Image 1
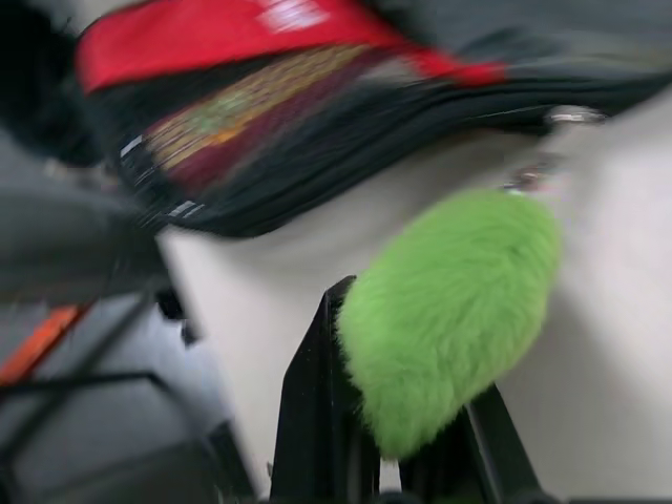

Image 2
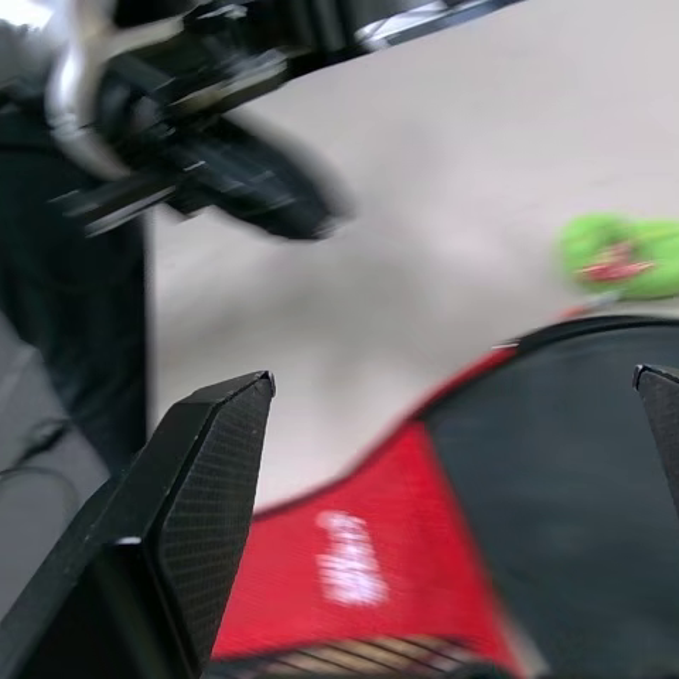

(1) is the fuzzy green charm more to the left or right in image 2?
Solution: Right
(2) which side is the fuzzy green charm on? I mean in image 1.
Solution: Right
